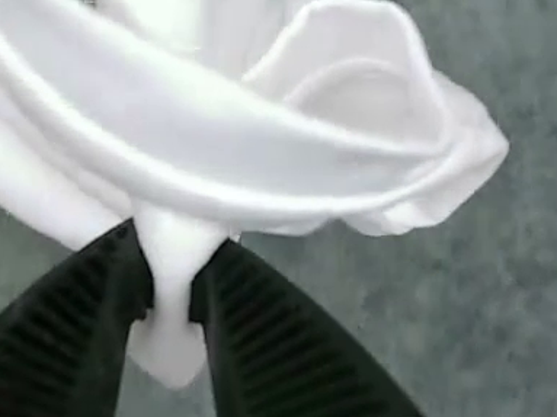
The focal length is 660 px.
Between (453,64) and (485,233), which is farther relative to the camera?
(485,233)

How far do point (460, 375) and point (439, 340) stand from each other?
1.8 cm

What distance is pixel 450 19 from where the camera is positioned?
18.5cm

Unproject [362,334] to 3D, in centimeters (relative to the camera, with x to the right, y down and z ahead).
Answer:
(2.9, 4.3, 23.6)

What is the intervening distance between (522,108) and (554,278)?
65 mm

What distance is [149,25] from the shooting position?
124 mm

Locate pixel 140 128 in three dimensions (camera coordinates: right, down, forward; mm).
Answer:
(-28, -16, 134)

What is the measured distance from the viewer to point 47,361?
3.66 inches

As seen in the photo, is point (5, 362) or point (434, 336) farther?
point (434, 336)

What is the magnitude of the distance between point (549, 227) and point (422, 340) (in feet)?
0.186

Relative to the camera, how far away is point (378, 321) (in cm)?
23.4

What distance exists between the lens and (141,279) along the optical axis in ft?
0.396

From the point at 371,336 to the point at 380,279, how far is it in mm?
23

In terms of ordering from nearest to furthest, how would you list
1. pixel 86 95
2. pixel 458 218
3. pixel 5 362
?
pixel 5 362
pixel 86 95
pixel 458 218

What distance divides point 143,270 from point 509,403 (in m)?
0.184

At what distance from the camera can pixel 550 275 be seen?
9.16 inches

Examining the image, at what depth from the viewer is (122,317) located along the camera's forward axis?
0.110 meters

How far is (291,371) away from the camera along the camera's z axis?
0.096m

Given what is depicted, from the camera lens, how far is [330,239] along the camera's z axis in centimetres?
21.5

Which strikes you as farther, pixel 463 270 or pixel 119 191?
pixel 463 270

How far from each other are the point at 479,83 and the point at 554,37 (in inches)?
0.93

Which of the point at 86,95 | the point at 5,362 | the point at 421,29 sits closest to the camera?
the point at 5,362

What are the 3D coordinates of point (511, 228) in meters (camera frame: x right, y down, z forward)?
(0.074, 0.006, 0.222)
